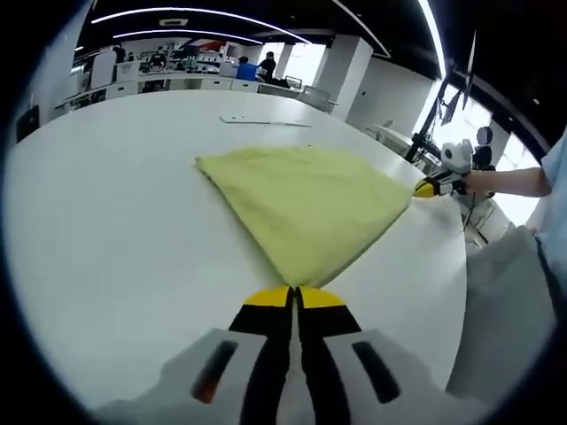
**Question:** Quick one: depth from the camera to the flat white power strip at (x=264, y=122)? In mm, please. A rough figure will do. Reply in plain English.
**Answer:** The flat white power strip at (x=264, y=122) sits about 448mm away.

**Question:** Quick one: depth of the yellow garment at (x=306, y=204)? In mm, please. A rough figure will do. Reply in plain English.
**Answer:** The yellow garment at (x=306, y=204) sits about 205mm away.

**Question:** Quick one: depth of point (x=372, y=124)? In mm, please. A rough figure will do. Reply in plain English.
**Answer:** Point (x=372, y=124) sits about 4306mm away.

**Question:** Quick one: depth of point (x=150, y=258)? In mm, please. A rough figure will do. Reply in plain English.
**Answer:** Point (x=150, y=258) sits about 109mm away.

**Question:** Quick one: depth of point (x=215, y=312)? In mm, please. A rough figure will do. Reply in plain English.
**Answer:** Point (x=215, y=312) sits about 101mm away.

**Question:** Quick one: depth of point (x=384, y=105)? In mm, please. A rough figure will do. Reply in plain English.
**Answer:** Point (x=384, y=105) sits about 3909mm away.

